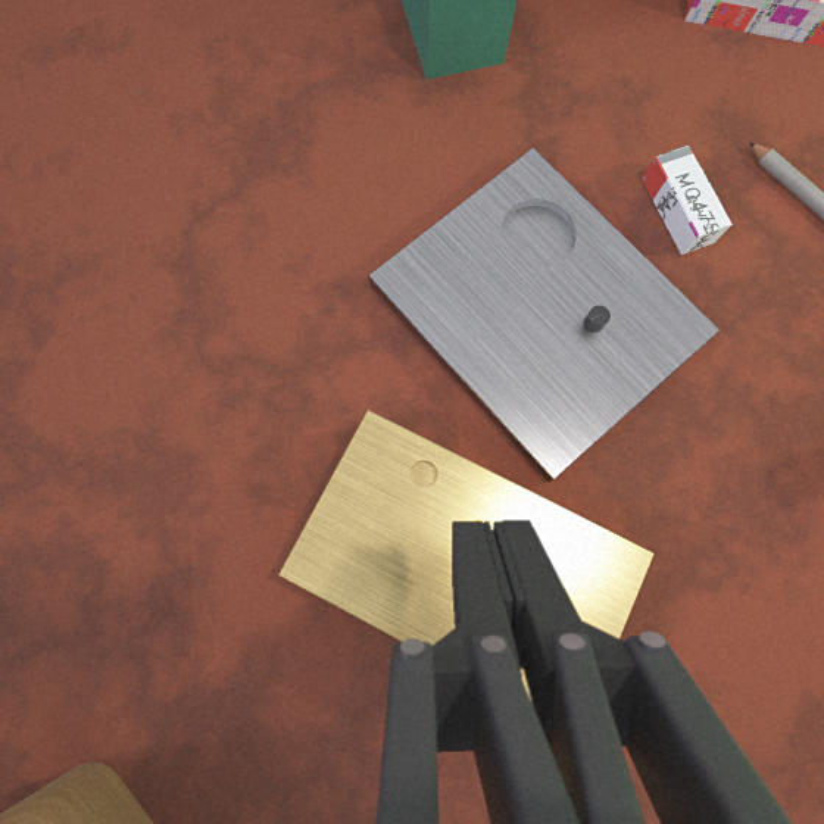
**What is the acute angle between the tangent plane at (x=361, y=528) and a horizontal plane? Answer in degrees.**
0°.

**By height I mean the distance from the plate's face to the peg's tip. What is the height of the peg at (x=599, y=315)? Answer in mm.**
11 mm.

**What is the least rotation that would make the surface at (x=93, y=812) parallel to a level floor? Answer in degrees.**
90°.

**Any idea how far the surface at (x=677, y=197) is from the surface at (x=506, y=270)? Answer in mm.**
99 mm.

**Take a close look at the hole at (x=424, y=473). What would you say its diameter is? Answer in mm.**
13 mm.

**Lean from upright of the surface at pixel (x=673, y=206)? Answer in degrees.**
1°.

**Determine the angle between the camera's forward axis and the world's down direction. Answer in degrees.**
13°.

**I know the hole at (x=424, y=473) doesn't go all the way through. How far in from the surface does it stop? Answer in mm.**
5 mm.

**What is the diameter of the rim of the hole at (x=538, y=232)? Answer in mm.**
41 mm.

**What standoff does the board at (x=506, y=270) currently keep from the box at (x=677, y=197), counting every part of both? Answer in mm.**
24 mm.

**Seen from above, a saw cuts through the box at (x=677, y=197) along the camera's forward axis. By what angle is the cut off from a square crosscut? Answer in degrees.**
69°.

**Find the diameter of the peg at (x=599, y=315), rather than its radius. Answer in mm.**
11 mm.

